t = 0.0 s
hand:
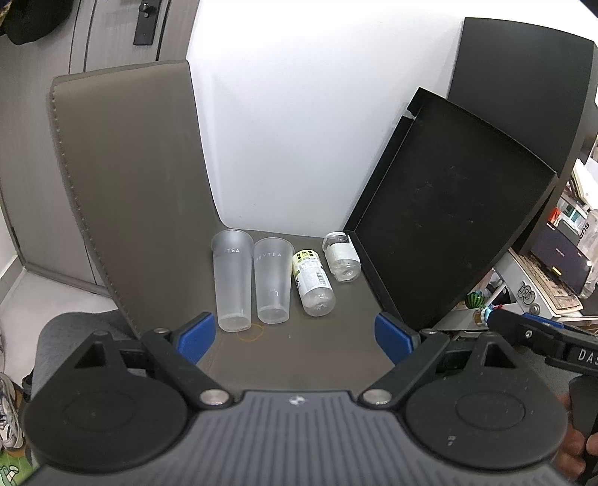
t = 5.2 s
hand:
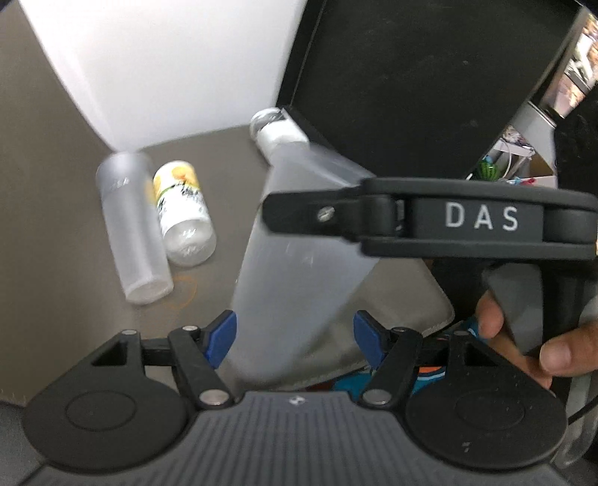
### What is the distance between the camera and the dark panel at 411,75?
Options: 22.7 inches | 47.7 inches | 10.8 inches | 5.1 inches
10.8 inches

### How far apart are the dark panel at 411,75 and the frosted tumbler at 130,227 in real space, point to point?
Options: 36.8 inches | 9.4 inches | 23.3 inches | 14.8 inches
14.8 inches

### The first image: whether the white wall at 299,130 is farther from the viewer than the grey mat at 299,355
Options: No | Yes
Yes

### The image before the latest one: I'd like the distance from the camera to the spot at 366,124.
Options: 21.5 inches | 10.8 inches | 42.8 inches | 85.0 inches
21.5 inches

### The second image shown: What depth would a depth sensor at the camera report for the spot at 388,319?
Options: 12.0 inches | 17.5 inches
12.0 inches

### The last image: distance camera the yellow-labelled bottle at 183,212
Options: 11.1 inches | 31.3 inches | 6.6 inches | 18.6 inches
11.1 inches

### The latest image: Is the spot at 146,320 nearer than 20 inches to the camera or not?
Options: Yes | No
Yes

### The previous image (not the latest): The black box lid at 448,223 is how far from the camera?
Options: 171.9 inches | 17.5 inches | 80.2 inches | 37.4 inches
17.5 inches

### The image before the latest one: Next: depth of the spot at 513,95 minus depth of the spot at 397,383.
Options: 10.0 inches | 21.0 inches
10.0 inches

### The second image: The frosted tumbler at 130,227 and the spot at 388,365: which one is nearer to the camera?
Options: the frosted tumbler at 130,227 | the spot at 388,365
the spot at 388,365

